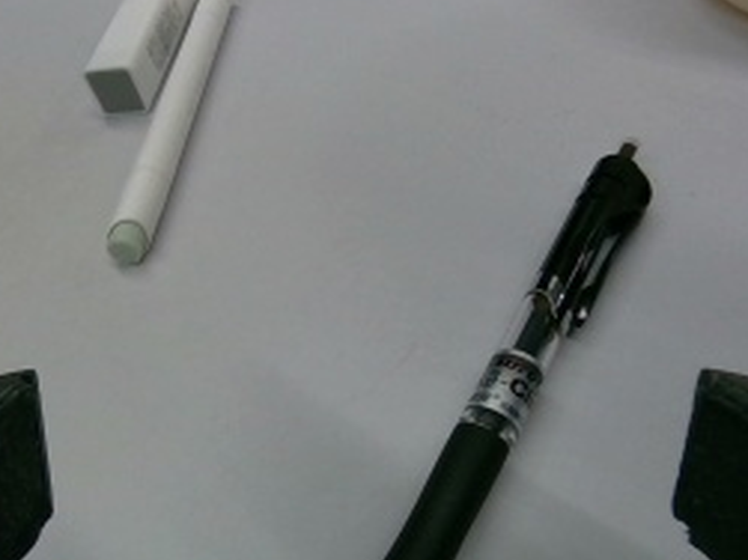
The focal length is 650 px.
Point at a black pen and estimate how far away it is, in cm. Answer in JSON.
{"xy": [609, 204], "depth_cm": 15.7}
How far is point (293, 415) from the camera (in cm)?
15.0
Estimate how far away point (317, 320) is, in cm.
16.4
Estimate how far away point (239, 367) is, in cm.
16.1
